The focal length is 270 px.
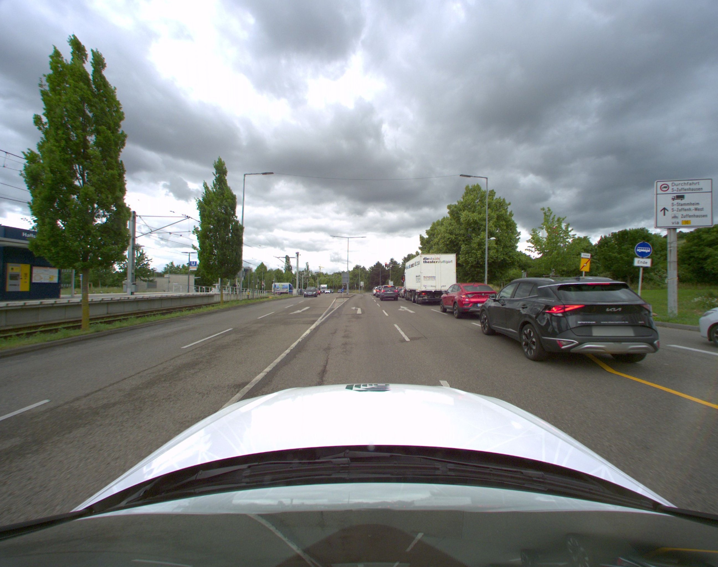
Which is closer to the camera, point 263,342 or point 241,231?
point 263,342

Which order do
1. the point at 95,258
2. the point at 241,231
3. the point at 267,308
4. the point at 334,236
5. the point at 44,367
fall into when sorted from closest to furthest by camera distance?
1. the point at 44,367
2. the point at 95,258
3. the point at 267,308
4. the point at 241,231
5. the point at 334,236

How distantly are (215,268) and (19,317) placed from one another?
29.7ft

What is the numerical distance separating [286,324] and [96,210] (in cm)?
722

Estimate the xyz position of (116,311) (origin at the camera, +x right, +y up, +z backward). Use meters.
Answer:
(-15.79, -1.87, -17.15)

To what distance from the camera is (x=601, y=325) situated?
4.46 meters

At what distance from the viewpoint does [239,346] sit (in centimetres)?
679

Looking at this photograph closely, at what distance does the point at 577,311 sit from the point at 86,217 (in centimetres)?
1351

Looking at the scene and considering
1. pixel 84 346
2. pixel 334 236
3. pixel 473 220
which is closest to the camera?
pixel 84 346

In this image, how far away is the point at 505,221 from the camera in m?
27.5

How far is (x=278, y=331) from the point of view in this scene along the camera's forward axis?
29.3ft

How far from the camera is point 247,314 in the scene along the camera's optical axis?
14.8 metres

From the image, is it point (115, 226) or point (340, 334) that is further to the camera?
point (115, 226)

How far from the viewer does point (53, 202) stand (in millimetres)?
8559

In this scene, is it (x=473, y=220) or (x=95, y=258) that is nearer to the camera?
(x=95, y=258)

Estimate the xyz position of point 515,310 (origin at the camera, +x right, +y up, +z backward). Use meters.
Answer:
(3.36, -0.62, -5.96)

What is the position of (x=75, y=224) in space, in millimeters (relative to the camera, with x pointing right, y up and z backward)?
(-9158, 1804, -8524)

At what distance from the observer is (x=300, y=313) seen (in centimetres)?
1503

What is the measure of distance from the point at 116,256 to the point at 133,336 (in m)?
3.50

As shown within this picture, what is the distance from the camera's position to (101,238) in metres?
9.20

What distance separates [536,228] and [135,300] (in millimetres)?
26988

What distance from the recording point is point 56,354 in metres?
6.27

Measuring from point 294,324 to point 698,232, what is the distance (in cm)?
6340
